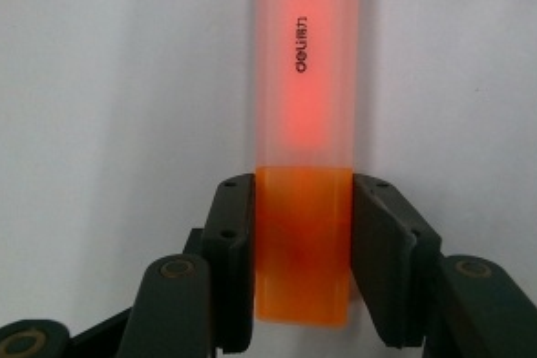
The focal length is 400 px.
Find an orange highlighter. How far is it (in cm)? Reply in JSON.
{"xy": [305, 13], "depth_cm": 8.6}
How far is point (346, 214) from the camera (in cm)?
9.3
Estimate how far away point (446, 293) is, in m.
0.069
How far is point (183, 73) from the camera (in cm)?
11.3
